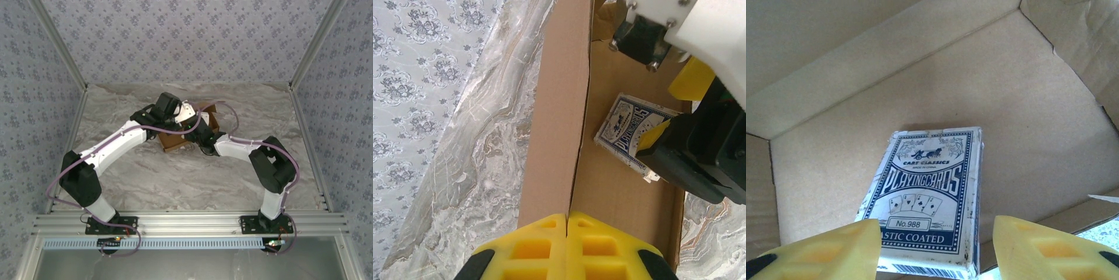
Query: Report the depth value at pixel <883, 145>. (in inches) Roughly is fine.
Result: About 8 inches.
Query: Which is farther away in this picture, pixel <795, 145> or pixel <1048, 42>?
Result: Pixel <795, 145>.
Query: Which is further off, pixel <928, 257> or pixel <806, 198>?
Result: Pixel <806, 198>.
